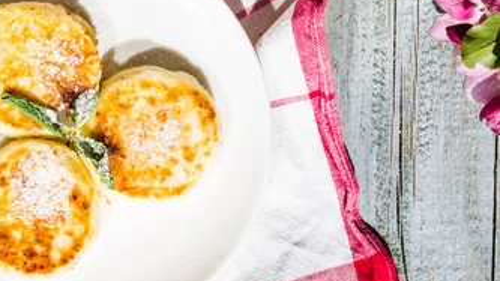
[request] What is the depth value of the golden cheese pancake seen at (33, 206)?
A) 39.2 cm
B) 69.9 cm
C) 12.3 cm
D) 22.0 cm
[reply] B
